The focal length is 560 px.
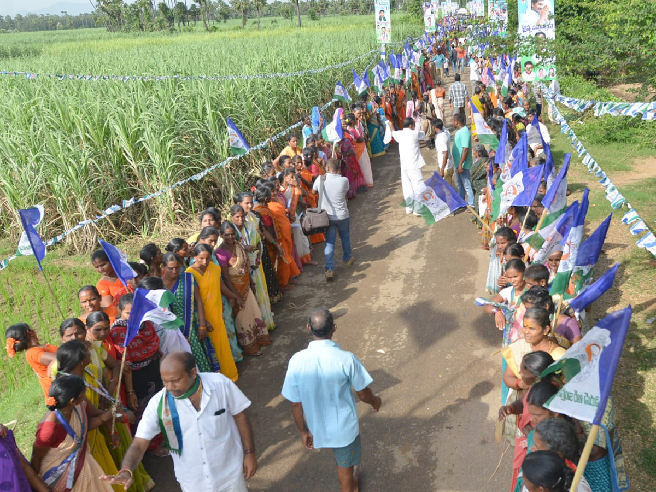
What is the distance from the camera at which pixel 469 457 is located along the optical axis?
4035mm

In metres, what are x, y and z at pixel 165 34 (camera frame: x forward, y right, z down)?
(44.81, -12.88, -16.79)

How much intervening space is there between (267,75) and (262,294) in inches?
297

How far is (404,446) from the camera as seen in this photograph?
13.9 feet

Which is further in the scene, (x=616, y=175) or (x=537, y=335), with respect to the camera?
(x=616, y=175)

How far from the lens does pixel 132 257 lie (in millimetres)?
7656

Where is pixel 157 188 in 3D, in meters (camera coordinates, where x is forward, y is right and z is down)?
(8.40, -2.54, -0.86)

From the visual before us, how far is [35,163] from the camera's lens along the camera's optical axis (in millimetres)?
7973

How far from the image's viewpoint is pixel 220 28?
5478 cm

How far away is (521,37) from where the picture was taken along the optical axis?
7.71 metres

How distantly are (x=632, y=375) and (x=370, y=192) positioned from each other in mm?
6849

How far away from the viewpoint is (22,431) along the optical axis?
440 centimetres

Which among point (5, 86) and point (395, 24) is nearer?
point (5, 86)

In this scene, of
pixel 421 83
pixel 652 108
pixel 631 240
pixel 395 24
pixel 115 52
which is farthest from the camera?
pixel 395 24

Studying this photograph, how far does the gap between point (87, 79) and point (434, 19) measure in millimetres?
24980

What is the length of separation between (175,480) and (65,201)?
5.01 metres

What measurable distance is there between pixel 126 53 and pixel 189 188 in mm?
14969

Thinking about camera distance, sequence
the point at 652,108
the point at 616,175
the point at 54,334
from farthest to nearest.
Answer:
the point at 616,175, the point at 54,334, the point at 652,108

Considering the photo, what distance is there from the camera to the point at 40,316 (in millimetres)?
6371

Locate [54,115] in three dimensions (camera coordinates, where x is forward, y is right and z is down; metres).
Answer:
(9.31, -4.51, -2.15)

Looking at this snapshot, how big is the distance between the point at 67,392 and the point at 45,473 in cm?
44

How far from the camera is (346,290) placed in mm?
6992

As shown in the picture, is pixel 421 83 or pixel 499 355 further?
pixel 421 83
